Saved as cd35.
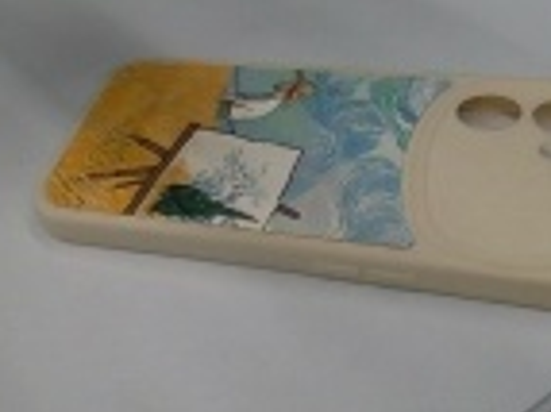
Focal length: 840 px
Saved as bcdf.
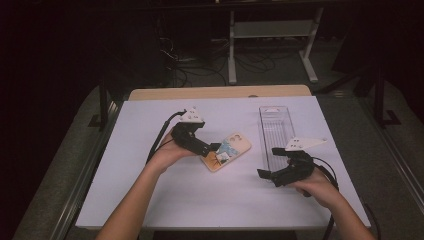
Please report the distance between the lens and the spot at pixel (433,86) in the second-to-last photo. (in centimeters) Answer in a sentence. It's about 26.6cm away.
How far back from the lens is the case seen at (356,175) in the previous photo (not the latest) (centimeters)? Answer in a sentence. That's 24.1cm.
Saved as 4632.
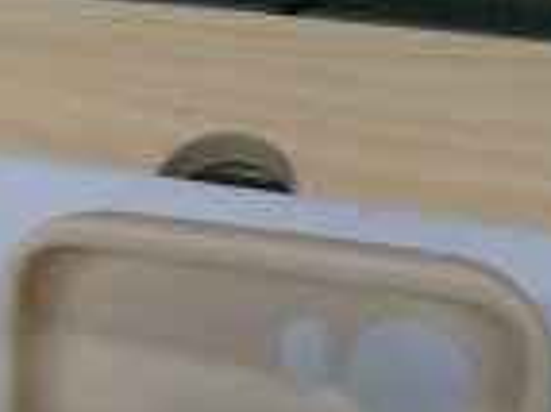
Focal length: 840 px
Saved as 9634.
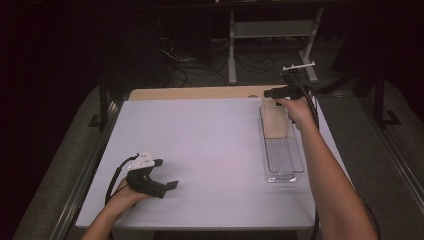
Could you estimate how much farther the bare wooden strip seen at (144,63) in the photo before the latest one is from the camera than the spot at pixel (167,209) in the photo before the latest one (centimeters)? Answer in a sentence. The bare wooden strip seen at (144,63) in the photo before the latest one is farther by 5.5cm.
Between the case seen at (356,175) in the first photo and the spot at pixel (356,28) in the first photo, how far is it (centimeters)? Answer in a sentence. I get 9.3cm.
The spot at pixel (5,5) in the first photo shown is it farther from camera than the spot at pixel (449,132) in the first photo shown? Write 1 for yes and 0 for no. 1
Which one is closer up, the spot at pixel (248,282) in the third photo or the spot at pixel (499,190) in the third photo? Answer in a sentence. The nearer one is the spot at pixel (248,282) in the third photo.
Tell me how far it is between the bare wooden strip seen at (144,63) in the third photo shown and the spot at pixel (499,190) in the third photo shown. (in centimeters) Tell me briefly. Roughly 13.6cm in a straight line.
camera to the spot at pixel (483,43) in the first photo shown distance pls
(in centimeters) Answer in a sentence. It's roughly 30.0cm from the lens.
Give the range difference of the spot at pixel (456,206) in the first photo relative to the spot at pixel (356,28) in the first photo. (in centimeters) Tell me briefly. Around -8.6cm, I think.
